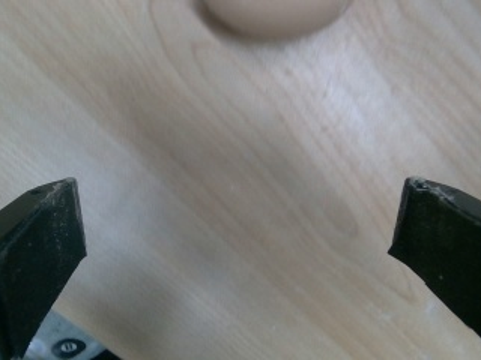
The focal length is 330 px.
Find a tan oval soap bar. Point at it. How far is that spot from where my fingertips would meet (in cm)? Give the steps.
Where the fingertips would meet: at (246, 198), depth ≈ 11.2 cm
Tan oval soap bar: at (271, 18), depth ≈ 11.7 cm
Ahead = object depth - fingertip depth = 11.7 - 11.2 = 0.5 cm
Right of the fingertips ≈ 1.0 cm
Down from the fingertips ≈ -6.5 cm
Distance = √(ahead² + right² + down²) = √(0.5² + 1.0² + (-6.5)²) = 6.6 cm
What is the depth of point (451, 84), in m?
0.127
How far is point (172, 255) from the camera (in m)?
0.145
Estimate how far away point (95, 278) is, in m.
0.148
